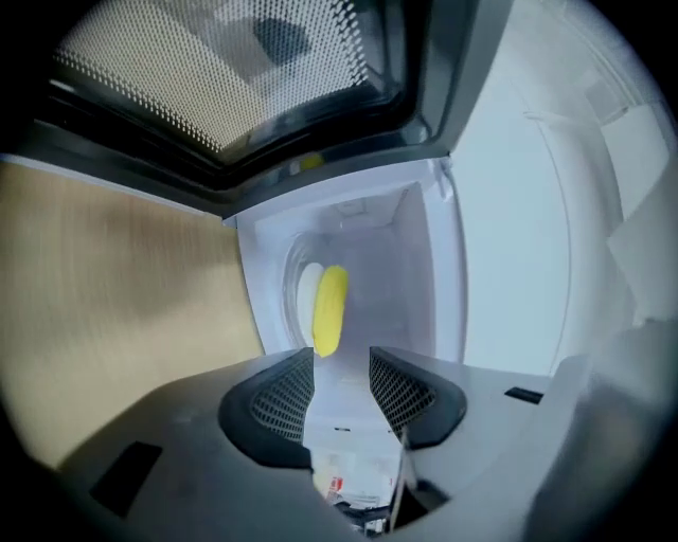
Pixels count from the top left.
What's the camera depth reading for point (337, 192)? Depth: 13.6 cm.
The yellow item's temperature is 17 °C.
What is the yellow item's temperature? The yellow item's temperature is 17 °C.
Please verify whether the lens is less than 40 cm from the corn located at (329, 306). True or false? True
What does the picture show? A gripper faces an open microwave with a yellow, corn-like item and a white plate inside.
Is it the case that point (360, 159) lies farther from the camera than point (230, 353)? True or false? False
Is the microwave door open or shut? Open
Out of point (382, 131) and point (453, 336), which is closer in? Point (382, 131) is closer to the camera.
